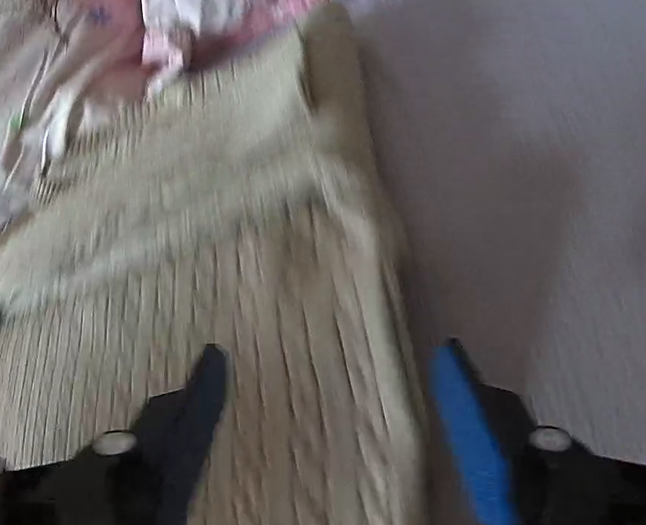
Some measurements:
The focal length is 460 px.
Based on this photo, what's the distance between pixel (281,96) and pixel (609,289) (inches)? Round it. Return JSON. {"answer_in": 8}
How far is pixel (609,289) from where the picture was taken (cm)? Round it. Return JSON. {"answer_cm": 12}
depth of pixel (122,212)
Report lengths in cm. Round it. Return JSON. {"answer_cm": 28}
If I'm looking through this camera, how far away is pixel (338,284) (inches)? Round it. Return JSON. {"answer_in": 6}
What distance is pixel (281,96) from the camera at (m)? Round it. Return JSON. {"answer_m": 0.24}
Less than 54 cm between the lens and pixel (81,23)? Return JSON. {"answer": true}
